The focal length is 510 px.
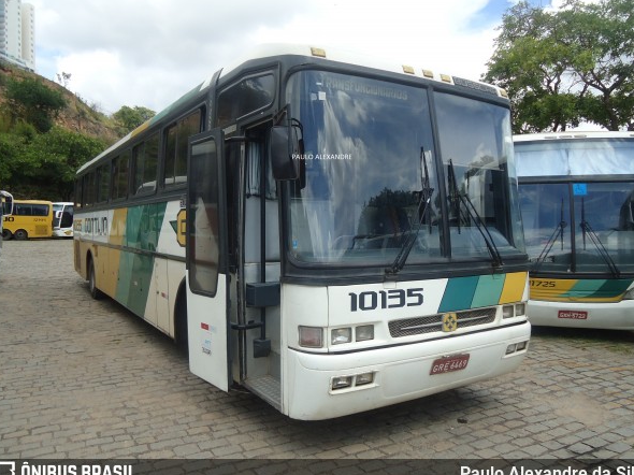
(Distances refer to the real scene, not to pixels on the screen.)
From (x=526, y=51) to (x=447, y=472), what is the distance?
708 inches

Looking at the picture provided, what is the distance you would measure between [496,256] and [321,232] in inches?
64.9

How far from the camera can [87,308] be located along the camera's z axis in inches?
407

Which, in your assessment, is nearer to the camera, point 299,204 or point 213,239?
point 299,204

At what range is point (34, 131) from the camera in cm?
5025

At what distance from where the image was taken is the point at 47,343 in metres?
7.48

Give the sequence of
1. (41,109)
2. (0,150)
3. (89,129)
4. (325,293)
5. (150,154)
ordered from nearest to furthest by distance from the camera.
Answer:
(325,293) → (150,154) → (0,150) → (41,109) → (89,129)

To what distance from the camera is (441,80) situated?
4472 mm

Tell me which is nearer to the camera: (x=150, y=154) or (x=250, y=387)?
(x=250, y=387)

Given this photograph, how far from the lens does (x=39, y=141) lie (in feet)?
139

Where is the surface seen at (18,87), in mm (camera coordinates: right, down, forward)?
(-31809, -15997, 54701)

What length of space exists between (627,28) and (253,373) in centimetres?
1968

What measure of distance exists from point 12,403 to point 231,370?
2.44m

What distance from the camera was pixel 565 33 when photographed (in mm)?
19209

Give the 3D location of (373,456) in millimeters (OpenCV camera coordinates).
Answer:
(433, 1677, 3943)

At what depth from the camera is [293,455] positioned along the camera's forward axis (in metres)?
3.97

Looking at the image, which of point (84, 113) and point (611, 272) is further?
point (84, 113)

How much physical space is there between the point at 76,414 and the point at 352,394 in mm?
2768

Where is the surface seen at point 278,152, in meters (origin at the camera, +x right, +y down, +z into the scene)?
(-0.27, -0.60, 3.58)

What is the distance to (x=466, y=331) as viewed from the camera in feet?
14.0

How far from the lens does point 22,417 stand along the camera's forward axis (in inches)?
186

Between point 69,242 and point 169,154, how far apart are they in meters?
31.2

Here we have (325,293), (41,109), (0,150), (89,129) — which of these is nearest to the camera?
(325,293)
